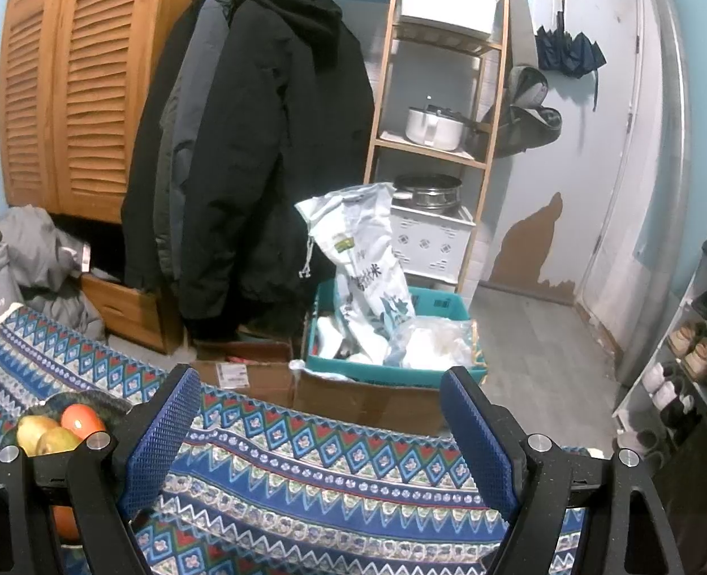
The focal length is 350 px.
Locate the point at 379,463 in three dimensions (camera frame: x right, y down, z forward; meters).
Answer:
(0.038, 0.230, 0.416)

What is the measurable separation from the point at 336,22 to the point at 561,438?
4.449 ft

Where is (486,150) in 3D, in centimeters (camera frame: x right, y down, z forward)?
(34.6, -34.3, 79.9)

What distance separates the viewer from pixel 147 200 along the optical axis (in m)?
0.634

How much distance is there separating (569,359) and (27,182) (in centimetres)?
220.1

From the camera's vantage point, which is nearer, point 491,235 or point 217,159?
point 217,159

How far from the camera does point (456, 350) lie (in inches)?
26.13

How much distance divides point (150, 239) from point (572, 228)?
1.836 m

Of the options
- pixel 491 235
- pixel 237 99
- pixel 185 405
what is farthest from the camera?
pixel 491 235

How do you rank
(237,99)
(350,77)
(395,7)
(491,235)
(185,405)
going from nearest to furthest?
(185,405), (237,99), (395,7), (350,77), (491,235)

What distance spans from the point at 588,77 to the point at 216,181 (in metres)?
1.721

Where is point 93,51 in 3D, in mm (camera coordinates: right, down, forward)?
(-627, -587, 528)

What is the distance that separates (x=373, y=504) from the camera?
373 mm

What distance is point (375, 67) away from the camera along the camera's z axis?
3.049 ft

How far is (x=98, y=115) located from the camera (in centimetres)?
61.7

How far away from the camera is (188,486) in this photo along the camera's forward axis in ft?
1.029

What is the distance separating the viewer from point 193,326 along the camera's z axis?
0.903 metres

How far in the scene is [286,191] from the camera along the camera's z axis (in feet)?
2.129

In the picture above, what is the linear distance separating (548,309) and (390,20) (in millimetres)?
1571

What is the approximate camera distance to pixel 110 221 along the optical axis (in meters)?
0.754

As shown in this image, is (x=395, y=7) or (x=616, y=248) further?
(x=616, y=248)

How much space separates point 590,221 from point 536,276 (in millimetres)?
432

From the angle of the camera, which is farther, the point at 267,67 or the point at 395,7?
the point at 395,7
